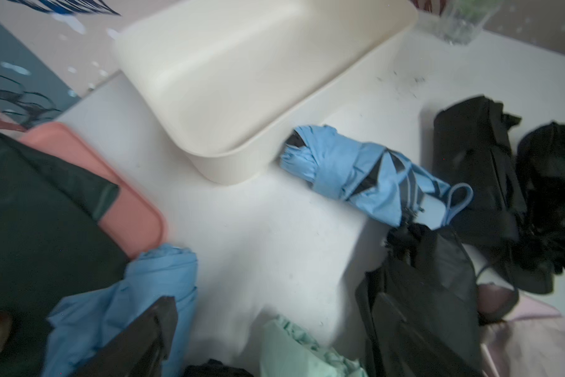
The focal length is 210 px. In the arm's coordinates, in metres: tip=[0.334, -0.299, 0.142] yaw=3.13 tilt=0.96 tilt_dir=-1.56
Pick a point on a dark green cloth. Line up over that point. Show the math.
Dark green cloth: at (47, 255)
Going straight down, the gripper lands at: (279, 305)
Gap right in the image ≈ -0.244 m
Gap up in the image ≈ 0.044 m
Image right, in the arm's axes = (cos(yaw), sin(yaw)) = (cos(3.13), sin(3.13)) = (-1.000, 0.012)
Image up, in the arm's axes = (-sin(yaw), cos(yaw)) = (-0.012, -1.000)
Move = gap right × image right + gap up × image up = -0.244 × (-1.000, 0.012) + 0.044 × (-0.012, -1.000) = (0.243, -0.047) m
Goal = tip + move = (0.334, -0.299) + (0.243, -0.047) = (0.577, -0.346) m
Distance to move = √(0.243² + (-0.047)²) = 0.248 m
Lined up before the move (within 0.02 m)? 0.248 ≥ 0.02, so no
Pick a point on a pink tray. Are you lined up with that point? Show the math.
Pink tray: at (133, 221)
Going straight down, the gripper lands at: (279, 305)
Gap right in the image ≈ -0.167 m
Gap up in the image ≈ 0.080 m
Image right, in the arm's axes = (cos(yaw), sin(yaw)) = (cos(3.13), sin(3.13)) = (-1.000, 0.012)
Image up, in the arm's axes = (-sin(yaw), cos(yaw)) = (-0.012, -1.000)
Move = gap right × image right + gap up × image up = -0.167 × (-1.000, 0.012) + 0.080 × (-0.012, -1.000) = (0.166, -0.082) m
Goal = tip + move = (0.334, -0.299) + (0.166, -0.082) = (0.500, -0.381) m
Distance to move = √(0.166² + (-0.082)²) = 0.185 m
Lined up (within 0.02 m)? 0.185 ≥ 0.02, so no
